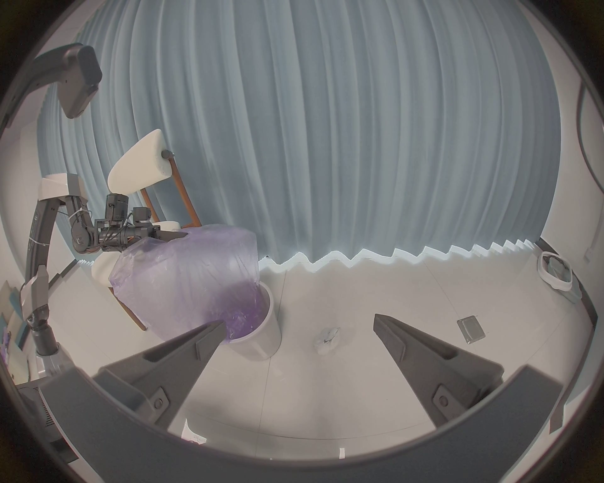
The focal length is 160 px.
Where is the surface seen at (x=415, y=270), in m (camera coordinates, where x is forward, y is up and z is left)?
(0.791, -0.157, -0.631)

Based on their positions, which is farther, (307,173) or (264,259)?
(264,259)

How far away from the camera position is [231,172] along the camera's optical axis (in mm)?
649

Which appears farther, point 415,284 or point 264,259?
point 264,259

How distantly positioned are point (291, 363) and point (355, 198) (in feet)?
2.34

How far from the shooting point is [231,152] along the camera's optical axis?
0.61 meters

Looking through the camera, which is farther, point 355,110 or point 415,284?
point 415,284

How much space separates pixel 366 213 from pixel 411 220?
0.859 ft

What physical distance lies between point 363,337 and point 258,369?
39.3cm

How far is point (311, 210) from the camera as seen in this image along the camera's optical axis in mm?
769

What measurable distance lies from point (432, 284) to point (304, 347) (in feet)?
2.32

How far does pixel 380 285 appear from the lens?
0.74m

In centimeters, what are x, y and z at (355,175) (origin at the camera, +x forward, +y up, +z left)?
(65.0, 28.8, -23.3)

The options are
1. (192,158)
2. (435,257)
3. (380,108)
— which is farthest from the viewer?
(435,257)

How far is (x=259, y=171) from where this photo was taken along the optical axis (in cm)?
66.1

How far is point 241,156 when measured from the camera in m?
0.62

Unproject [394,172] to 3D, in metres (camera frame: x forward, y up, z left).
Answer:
(0.629, 0.309, -0.408)

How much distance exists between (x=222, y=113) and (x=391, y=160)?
0.74m

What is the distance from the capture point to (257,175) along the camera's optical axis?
664mm

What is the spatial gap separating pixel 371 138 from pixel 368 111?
10.9cm

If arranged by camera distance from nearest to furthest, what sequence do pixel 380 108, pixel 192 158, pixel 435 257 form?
pixel 380 108, pixel 192 158, pixel 435 257

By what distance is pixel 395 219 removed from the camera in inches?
29.98

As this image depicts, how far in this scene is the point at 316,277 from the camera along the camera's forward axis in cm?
82.6
